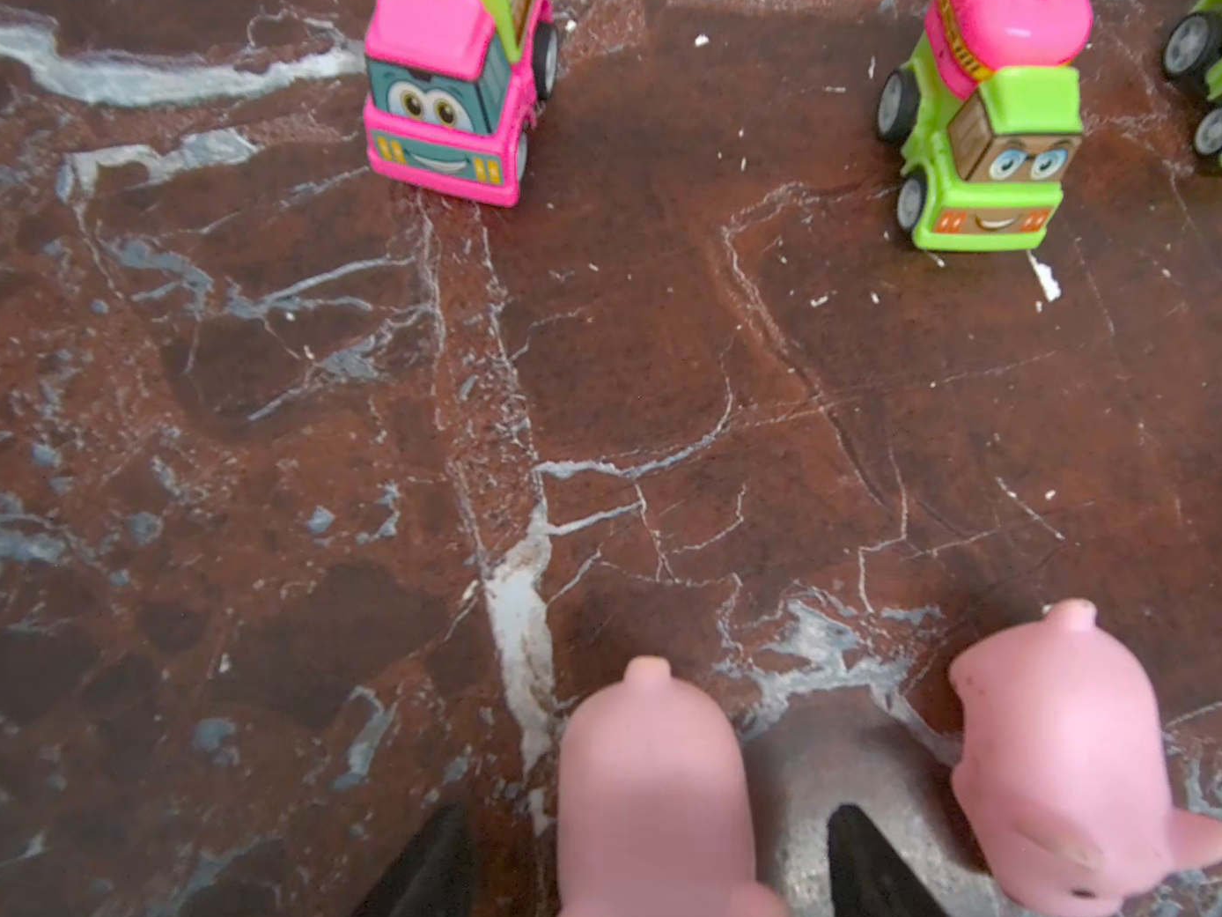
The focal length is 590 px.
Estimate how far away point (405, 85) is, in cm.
10.4
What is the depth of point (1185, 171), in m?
0.152
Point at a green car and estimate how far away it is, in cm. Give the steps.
Position in the image: (985, 148)
Edge pixels: (876, 131), (1064, 173)
Size in pixels = √((1064 − 876)² + (173 − 131)²) = 193 px
Physical size ≈ 4.1 cm
Depth = focal length × physical size ÷ size in pixels = 590 × 4.1 ÷ 193 = 12.5 cm
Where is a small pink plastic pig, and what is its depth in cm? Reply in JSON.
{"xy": [1061, 780], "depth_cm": 9.4}
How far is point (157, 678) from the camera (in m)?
0.103
